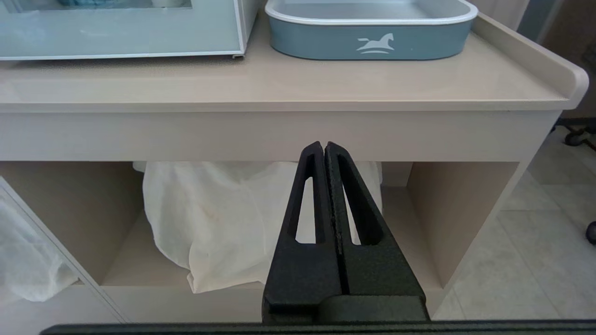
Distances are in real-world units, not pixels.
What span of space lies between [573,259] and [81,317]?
1767 mm

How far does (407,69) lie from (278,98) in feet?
0.673

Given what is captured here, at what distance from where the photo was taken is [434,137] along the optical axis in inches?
15.91

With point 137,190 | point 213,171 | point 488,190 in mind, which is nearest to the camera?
point 488,190

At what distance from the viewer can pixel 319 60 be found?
1.531 ft

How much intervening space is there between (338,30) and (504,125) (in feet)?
0.865

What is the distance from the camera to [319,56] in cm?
46.1

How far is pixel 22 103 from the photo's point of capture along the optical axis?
0.376 metres

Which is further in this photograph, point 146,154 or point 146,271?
point 146,271

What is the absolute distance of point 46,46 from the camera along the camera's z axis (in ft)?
1.428

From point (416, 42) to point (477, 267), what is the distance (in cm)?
107.4

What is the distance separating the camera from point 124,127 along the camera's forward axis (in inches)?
15.76

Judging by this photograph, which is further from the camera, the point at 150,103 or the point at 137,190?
the point at 137,190

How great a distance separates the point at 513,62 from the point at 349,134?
0.937 ft

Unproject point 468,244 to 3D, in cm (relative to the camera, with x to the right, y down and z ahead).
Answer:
(34.0, 15.1, 58.7)

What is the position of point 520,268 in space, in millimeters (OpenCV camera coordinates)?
(891, 398, 1172)

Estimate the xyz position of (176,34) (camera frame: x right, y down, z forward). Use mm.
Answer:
(-176, -195, 431)

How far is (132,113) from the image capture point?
38.5 centimetres

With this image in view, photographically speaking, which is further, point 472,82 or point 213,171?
point 213,171

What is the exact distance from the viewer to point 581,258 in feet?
3.945

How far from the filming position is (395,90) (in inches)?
15.12

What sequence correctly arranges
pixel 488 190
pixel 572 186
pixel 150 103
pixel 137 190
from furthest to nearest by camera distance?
pixel 572 186 → pixel 137 190 → pixel 488 190 → pixel 150 103

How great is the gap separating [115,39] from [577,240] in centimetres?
175.6
